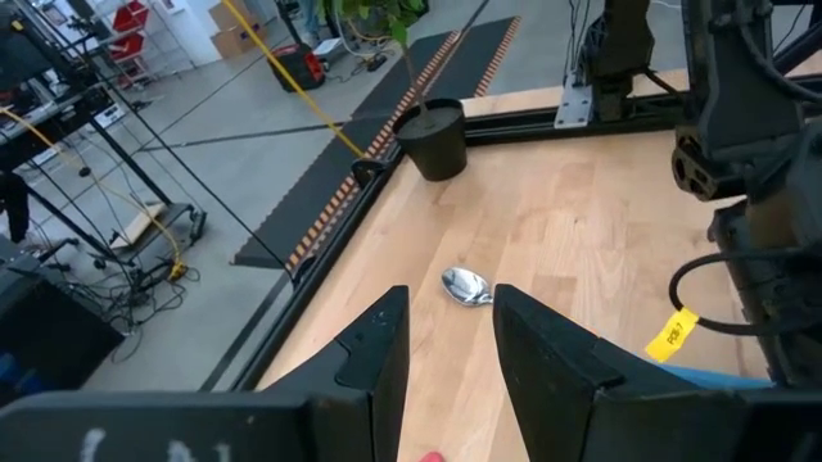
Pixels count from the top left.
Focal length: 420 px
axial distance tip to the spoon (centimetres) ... 34.4
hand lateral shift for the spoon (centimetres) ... right by 4.7
